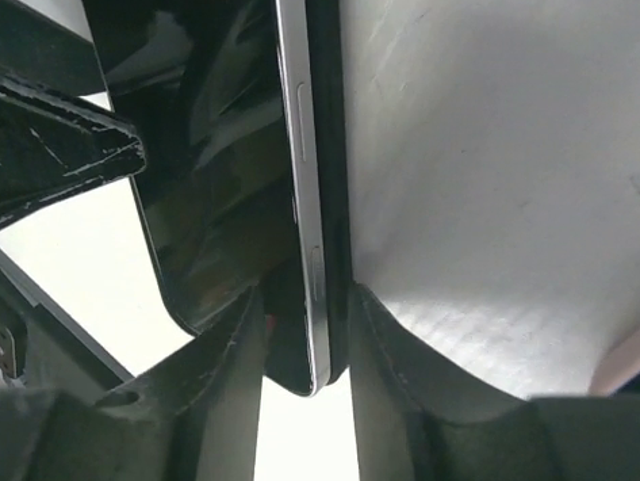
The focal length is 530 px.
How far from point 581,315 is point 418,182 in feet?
0.16

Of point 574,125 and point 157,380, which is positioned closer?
point 157,380

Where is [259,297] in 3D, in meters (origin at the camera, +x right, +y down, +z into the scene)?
(-0.015, 0.014, 0.131)

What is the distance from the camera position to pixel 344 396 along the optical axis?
18.4 centimetres

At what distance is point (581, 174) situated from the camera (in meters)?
0.11

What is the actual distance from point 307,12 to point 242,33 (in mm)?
15

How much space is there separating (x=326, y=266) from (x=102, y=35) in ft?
0.29

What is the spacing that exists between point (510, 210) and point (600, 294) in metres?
0.03

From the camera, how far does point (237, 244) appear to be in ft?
0.49

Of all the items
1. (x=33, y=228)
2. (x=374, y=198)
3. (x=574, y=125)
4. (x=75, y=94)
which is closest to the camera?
(x=574, y=125)

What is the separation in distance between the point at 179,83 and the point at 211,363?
7.8 centimetres

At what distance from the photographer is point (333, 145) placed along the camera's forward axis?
129mm

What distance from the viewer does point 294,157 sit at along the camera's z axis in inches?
4.94

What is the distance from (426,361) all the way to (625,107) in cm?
5.9

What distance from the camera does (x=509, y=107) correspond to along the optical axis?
108 millimetres

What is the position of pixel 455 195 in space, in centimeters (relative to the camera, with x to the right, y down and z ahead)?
(3.2, -1.1, 12.4)

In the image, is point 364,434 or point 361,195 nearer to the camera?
point 364,434

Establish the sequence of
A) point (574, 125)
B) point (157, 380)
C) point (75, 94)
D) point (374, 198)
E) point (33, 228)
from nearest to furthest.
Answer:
1. point (157, 380)
2. point (574, 125)
3. point (374, 198)
4. point (75, 94)
5. point (33, 228)

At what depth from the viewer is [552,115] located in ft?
0.34

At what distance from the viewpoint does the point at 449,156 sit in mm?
120

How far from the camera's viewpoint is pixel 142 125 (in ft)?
0.49

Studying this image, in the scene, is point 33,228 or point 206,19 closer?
point 206,19

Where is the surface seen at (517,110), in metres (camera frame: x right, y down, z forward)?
(0.040, -0.027, 0.108)
